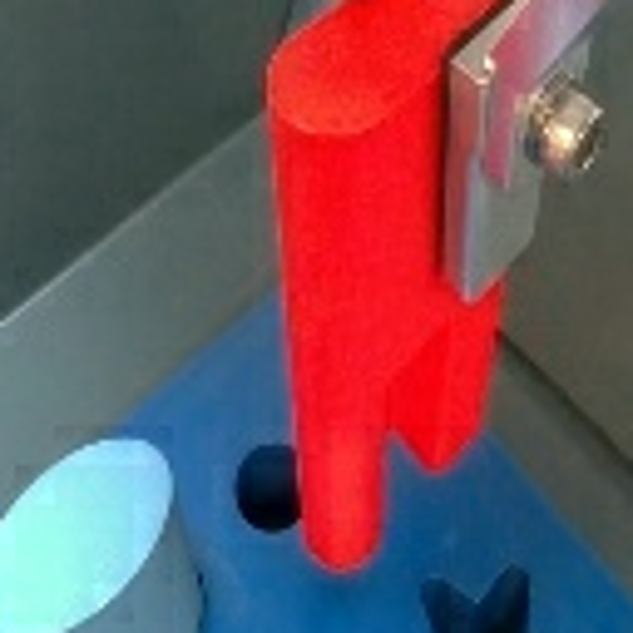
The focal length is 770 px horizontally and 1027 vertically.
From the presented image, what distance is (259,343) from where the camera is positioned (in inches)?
9.96

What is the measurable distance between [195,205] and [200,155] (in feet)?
0.071

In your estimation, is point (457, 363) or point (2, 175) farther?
point (2, 175)

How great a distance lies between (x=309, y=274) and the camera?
5.14 inches

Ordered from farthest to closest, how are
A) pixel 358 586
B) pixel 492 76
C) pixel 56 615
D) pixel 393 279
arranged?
pixel 358 586 → pixel 56 615 → pixel 393 279 → pixel 492 76

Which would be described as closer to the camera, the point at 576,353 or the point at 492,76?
the point at 492,76

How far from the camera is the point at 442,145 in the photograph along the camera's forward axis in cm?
12.6

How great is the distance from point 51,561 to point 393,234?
92 millimetres

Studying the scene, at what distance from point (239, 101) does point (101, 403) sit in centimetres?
12.7

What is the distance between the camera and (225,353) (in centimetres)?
25.1

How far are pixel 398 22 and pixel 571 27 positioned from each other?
30 mm

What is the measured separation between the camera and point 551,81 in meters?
0.111

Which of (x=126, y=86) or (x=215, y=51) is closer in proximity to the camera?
(x=126, y=86)

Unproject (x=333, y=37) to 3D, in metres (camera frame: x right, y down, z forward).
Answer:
(0.003, -0.033, 0.125)

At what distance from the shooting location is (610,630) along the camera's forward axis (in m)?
0.207

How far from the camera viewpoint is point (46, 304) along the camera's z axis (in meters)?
0.323

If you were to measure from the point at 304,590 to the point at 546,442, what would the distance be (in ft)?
0.398

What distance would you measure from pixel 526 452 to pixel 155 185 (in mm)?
182

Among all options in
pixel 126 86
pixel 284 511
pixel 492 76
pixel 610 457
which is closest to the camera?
pixel 492 76

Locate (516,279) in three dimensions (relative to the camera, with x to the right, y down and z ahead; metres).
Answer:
(0.081, -0.011, 0.304)

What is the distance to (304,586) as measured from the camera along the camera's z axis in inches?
8.47

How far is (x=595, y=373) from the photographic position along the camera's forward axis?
0.287m

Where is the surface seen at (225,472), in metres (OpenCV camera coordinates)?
(-0.027, 0.035, 0.232)
